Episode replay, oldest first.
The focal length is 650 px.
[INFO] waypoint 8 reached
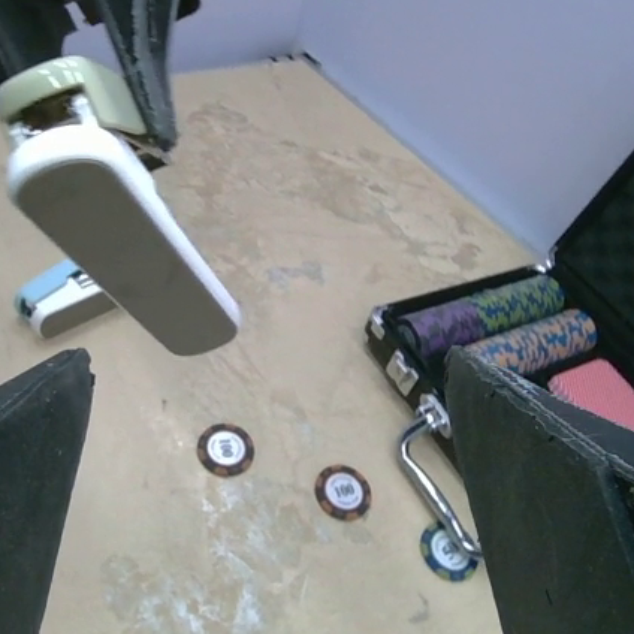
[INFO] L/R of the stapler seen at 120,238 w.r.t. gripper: left
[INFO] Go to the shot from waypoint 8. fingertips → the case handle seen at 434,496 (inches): 13.4
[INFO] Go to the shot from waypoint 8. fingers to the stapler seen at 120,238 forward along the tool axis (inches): 1.7
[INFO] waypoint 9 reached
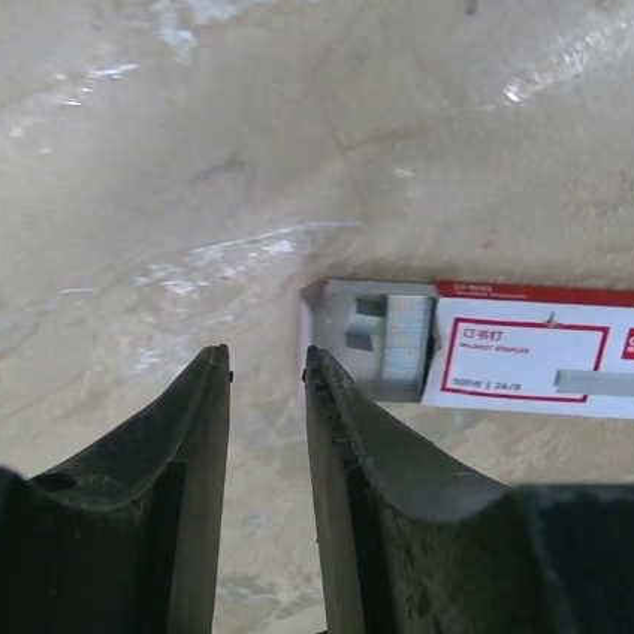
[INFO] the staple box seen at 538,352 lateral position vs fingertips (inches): right 3.1
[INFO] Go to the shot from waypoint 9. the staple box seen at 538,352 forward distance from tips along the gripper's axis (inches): 1.1
